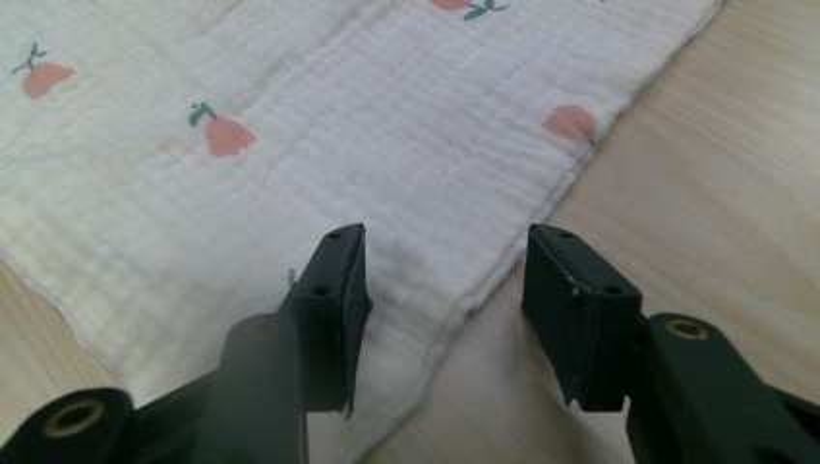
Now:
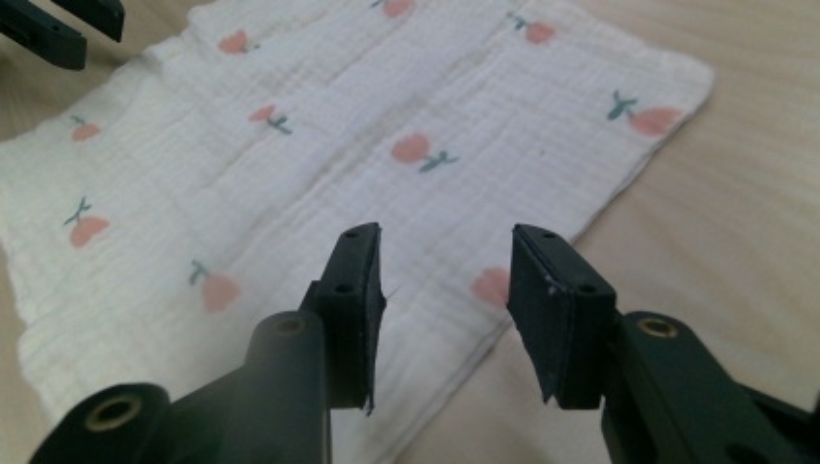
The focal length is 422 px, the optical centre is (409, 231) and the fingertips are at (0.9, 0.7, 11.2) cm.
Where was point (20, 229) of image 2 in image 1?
out of view
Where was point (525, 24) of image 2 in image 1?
out of view
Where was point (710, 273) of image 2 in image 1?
[740, 221]
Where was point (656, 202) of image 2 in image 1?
[676, 136]
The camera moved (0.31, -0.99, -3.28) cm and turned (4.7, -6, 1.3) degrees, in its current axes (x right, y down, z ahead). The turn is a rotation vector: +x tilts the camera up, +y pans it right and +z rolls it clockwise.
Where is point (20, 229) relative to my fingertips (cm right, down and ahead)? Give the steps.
Match in image 1: out of view, so can't triangulate
Estimated depth ≈ 20.0 cm
Right of the camera ≈ -18.6 cm
Down from the camera ≈ -0.1 cm
Offset = (right, down, depth) - fingertips = (-18.6, -0.1, 20.0) - (0.9, 0.7, 11.2) = (-19.5, -0.8, 8.8) cm
Between the fingers? no
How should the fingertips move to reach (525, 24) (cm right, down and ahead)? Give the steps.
Match in image 1: out of view, so can't triangulate
Estimated depth ≈ 21.5 cm
Right of the camera ≈ 5.9 cm
Down from the camera ≈ -10.7 cm
Offset = (right, down, depth) - fingertips = (5.9, -10.7, 21.5) - (0.9, 0.7, 11.2) = (5.0, -11.4, 10.3) cm
Between the fingers? no
